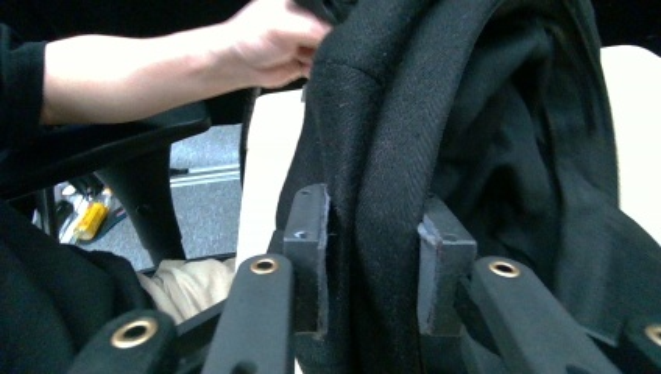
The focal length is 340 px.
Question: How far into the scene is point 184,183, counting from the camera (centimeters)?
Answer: 140.1 centimeters

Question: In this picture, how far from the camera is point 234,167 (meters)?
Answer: 1.431 meters

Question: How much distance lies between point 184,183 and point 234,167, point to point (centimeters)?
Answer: 21.2 centimeters

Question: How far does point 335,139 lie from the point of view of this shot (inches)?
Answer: 3.7 inches

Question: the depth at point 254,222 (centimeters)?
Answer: 35.1 centimeters

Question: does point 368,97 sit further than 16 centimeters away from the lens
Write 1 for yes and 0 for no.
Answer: 0

